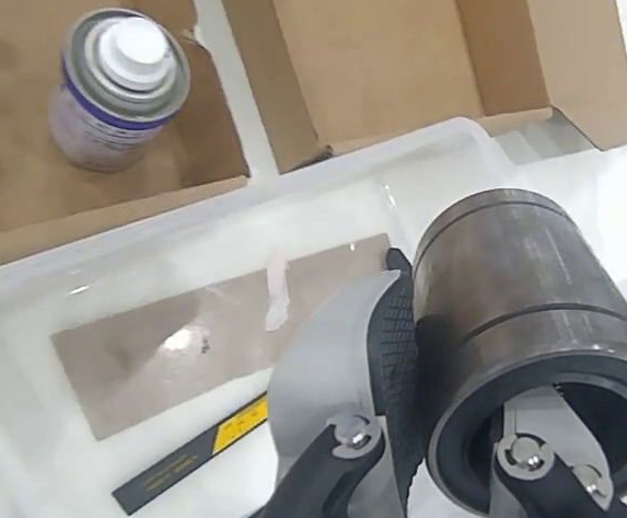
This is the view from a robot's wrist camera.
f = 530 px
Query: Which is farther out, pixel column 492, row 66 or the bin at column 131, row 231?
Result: pixel column 492, row 66
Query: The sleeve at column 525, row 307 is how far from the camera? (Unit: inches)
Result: 4.1 inches
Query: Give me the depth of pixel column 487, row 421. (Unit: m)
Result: 0.105 meters
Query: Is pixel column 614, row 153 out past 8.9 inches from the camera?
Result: yes
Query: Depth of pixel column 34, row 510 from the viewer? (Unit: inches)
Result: 11.0 inches
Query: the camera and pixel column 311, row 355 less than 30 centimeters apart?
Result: yes
